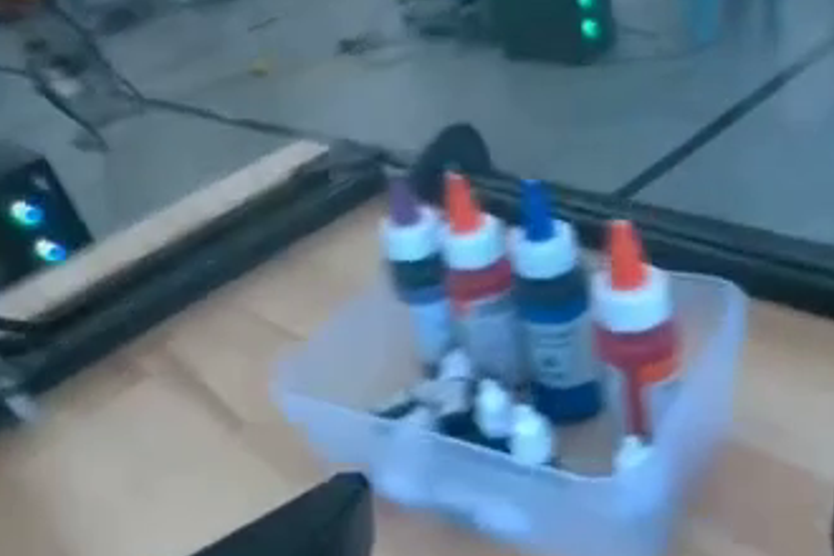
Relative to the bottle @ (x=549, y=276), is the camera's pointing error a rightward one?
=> No.
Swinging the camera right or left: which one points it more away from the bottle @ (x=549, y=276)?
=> Left.
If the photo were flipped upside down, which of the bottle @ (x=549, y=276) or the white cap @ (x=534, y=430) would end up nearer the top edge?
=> The white cap.
